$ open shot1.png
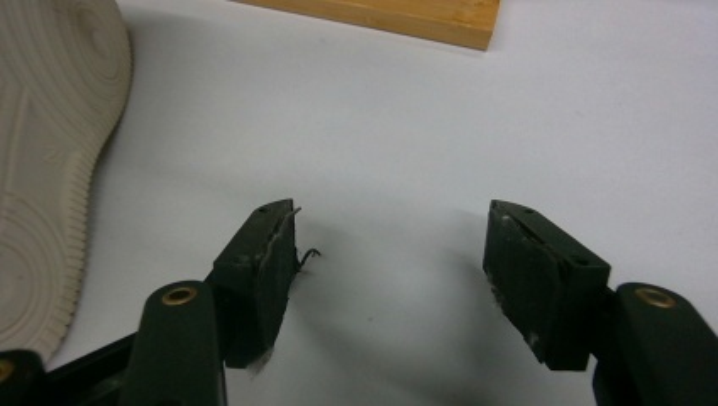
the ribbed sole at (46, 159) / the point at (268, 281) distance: 79 millimeters
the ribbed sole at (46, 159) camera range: 100 millimeters
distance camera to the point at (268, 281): 72 millimeters
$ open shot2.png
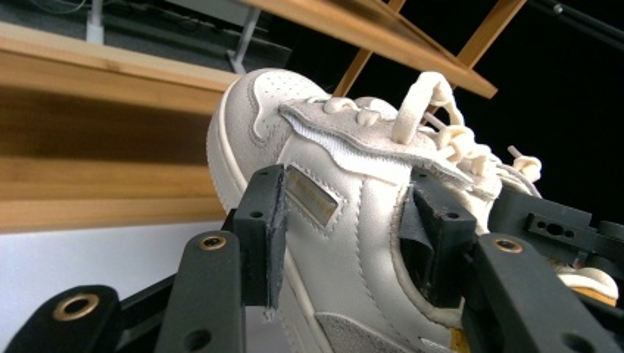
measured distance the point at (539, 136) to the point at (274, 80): 1108 millimeters
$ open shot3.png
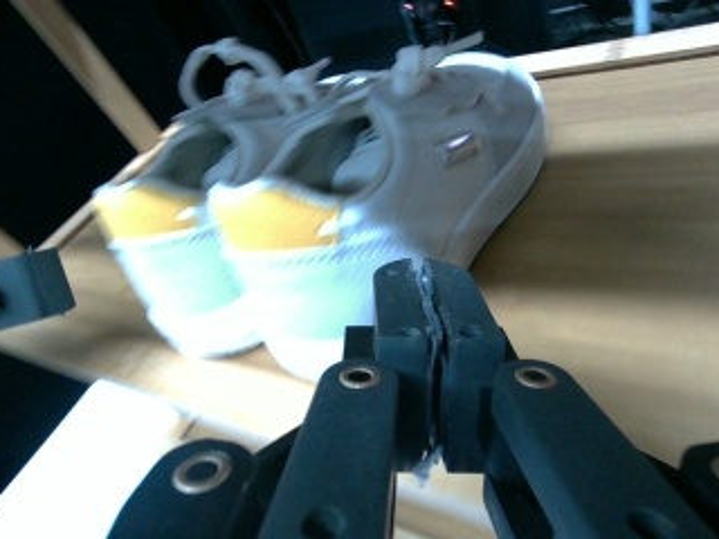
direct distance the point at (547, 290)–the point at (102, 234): 280 millimeters
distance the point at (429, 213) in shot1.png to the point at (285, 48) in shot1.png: 102 millimeters
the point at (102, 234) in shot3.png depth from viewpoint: 317 millimeters
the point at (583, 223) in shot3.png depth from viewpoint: 165 millimeters
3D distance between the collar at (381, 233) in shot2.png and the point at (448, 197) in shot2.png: 20 millimeters
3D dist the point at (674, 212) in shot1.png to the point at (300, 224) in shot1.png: 123 millimeters
